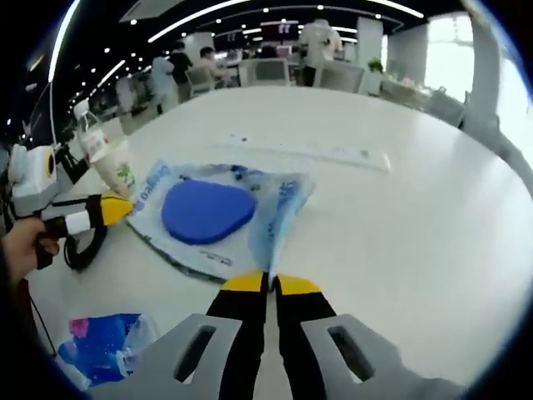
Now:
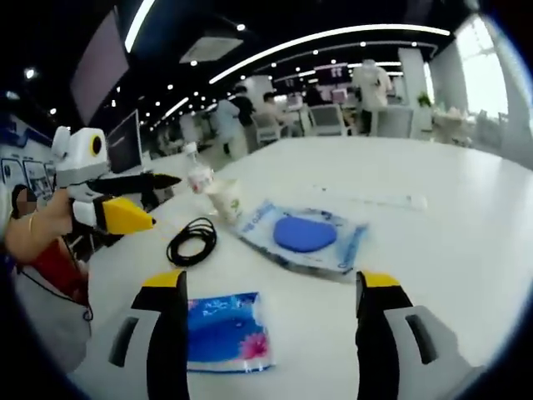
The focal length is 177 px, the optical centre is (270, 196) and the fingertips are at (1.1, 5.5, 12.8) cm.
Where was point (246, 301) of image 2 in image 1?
[130, 325]
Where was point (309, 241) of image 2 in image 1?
[211, 222]
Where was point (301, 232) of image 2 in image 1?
[199, 206]
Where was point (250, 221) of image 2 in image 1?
[139, 196]
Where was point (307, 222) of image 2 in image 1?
[210, 187]
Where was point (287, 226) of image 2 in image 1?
[181, 197]
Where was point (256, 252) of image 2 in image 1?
[146, 246]
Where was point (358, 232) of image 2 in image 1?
[284, 198]
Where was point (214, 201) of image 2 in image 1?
[99, 170]
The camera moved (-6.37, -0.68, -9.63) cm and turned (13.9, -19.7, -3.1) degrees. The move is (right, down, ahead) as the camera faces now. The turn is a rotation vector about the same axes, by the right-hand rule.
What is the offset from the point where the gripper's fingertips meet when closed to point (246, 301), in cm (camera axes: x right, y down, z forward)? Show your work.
Same point in image 1: (130, 325)
Lens distortion: too large to triangulate
Depth: about 18.2 cm
Right of the camera: about -2.8 cm
Down from the camera: about 12.4 cm
Offset = (right, down, depth) - fingertips = (-2.8, 12.4, 18.2) - (1.1, 5.5, 12.8) = (-3.9, 6.9, 5.4) cm
Between the fingers? no
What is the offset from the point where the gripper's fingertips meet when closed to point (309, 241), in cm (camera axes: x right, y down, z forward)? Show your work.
Same point in image 1: (211, 222)
Lens distortion: too large to triangulate
Depth: about 24.8 cm
Right of the camera: about 5.7 cm
Down from the camera: about 6.5 cm
Offset = (right, down, depth) - fingertips = (5.7, 6.5, 24.8) - (1.1, 5.5, 12.8) = (4.6, 1.0, 12.0) cm
Between the fingers? no
